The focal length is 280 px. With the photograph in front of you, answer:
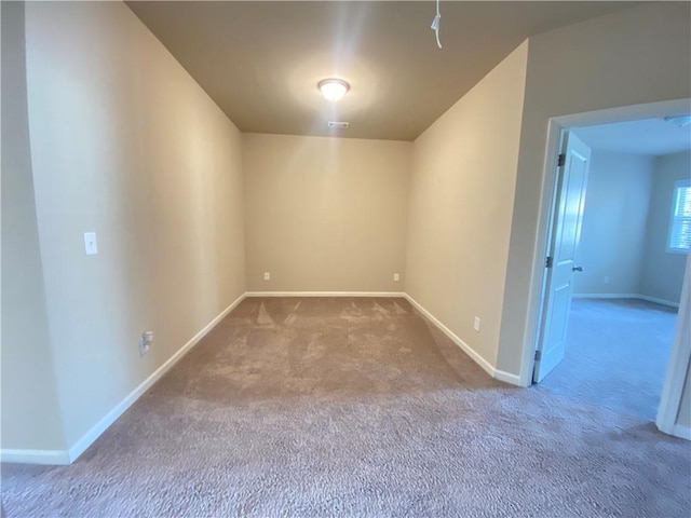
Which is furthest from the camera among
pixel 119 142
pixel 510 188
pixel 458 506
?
pixel 510 188

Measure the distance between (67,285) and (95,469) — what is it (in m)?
0.94

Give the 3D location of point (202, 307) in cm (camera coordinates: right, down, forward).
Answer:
(-153, 51, 301)

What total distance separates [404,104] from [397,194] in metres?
1.67

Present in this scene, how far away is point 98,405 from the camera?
1648 mm

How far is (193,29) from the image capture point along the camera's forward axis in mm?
1955

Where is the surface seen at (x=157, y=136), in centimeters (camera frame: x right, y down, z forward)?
(-144, -94, 215)

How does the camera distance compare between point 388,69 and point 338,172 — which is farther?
point 338,172

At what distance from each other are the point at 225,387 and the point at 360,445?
114 cm

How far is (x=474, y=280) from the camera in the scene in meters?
2.72

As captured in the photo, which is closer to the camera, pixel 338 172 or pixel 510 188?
pixel 510 188

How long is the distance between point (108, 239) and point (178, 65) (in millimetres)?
1683

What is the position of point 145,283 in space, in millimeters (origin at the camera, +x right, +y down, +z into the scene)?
(-1448, 176, 2035)

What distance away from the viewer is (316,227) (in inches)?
182

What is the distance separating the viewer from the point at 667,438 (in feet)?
5.65

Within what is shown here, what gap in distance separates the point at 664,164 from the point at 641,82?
4.85 metres

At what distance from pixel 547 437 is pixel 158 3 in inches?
141

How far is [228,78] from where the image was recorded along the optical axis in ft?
8.66

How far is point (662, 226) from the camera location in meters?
4.85

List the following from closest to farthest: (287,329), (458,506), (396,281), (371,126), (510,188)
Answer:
(458,506)
(510,188)
(287,329)
(371,126)
(396,281)

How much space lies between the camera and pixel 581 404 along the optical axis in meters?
2.05

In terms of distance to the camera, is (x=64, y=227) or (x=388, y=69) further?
(x=388, y=69)

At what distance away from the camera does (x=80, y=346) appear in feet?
4.99
